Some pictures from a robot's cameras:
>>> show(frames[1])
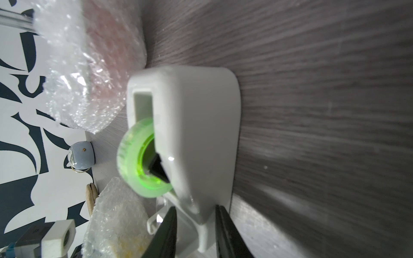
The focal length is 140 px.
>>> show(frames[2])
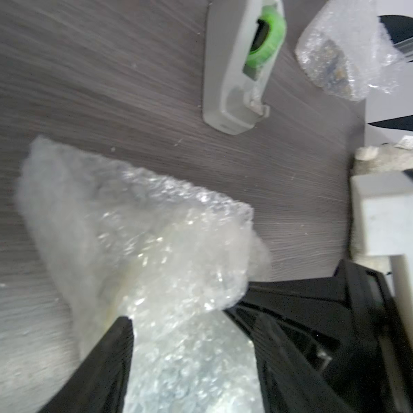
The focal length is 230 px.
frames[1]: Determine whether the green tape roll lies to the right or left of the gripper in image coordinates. Left.
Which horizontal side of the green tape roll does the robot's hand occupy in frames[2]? Left.
